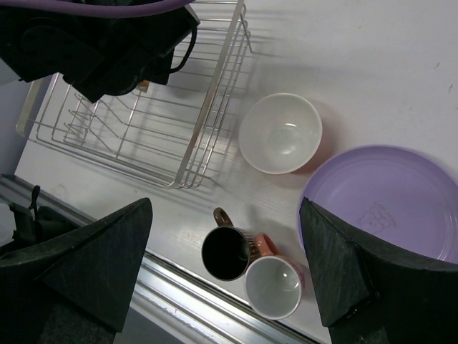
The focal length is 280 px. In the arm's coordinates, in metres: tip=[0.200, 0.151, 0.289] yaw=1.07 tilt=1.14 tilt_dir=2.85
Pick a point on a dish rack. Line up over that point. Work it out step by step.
Dish rack: at (156, 135)
Going straight down, the gripper lands at: (312, 223)
Offset right in the picture ~ -0.286 m
Offset up in the picture ~ 0.169 m
Picture right, in the arm's axes = (cos(yaw), sin(yaw)) = (cos(1.07), sin(1.07)) = (0.480, 0.877)
Picture up, in the arm's axes = (-sin(yaw), cos(yaw)) = (-0.877, 0.480)
Move = offset right * picture right + offset up * picture up = -0.286 * (0.480, 0.877) + 0.169 * (-0.877, 0.480) = (-0.285, -0.170) m
New position = tip + move = (0.200, 0.151) + (-0.285, -0.170) = (-0.085, -0.019) m
Distance to move = sqrt((-0.285)**2 + (-0.170)**2) = 0.332 m
Lined up to begin with (within 0.02 m)? 0.332 >= 0.02, so no
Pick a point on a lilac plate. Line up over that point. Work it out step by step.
Lilac plate: at (387, 190)
Going straight down, the gripper lands at: (312, 223)
Offset right in the picture ~ 0.100 m
Offset up in the picture ~ 0.041 m
Picture right, in the arm's axes = (cos(yaw), sin(yaw)) = (cos(1.07), sin(1.07)) = (0.480, 0.877)
Picture up, in the arm's axes = (-sin(yaw), cos(yaw)) = (-0.877, 0.480)
Move = offset right * picture right + offset up * picture up = 0.100 * (0.480, 0.877) + 0.041 * (-0.877, 0.480) = (0.012, 0.107) m
New position = tip + move = (0.200, 0.151) + (0.012, 0.107) = (0.212, 0.258) m
Distance to move = sqrt(0.012**2 + 0.107**2) = 0.108 m
Lined up to begin with (within 0.02 m)? 0.108 >= 0.02, so no
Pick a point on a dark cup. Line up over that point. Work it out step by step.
Dark cup: at (230, 250)
Going straight down, the gripper lands at: (312, 223)
Offset right in the picture ~ -0.113 m
Offset up in the picture ~ -0.039 m
Picture right, in the arm's axes = (cos(yaw), sin(yaw)) = (cos(1.07), sin(1.07)) = (0.480, 0.877)
Picture up, in the arm's axes = (-sin(yaw), cos(yaw)) = (-0.877, 0.480)
Move = offset right * picture right + offset up * picture up = -0.113 * (0.480, 0.877) + (-0.039) * (-0.877, 0.480) = (-0.020, -0.118) m
New position = tip + move = (0.200, 0.151) + (-0.020, -0.118) = (0.180, 0.033) m
Distance to move = sqrt((-0.020)**2 + (-0.118)**2) = 0.120 m
Lined up to begin with (within 0.02 m)? 0.120 >= 0.02, so no
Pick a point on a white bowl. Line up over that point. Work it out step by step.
White bowl: at (280, 132)
Going straight down, the gripper lands at: (312, 223)
Offset right in the picture ~ -0.041 m
Offset up in the picture ~ 0.139 m
Picture right, in the arm's axes = (cos(yaw), sin(yaw)) = (cos(1.07), sin(1.07)) = (0.480, 0.877)
Picture up, in the arm's axes = (-sin(yaw), cos(yaw)) = (-0.877, 0.480)
Move = offset right * picture right + offset up * picture up = -0.041 * (0.480, 0.877) + 0.139 * (-0.877, 0.480) = (-0.142, 0.031) m
New position = tip + move = (0.200, 0.151) + (-0.142, 0.031) = (0.058, 0.182) m
Distance to move = sqrt((-0.142)**2 + 0.031**2) = 0.145 m
Lined up to begin with (within 0.02 m)? 0.145 >= 0.02, so no
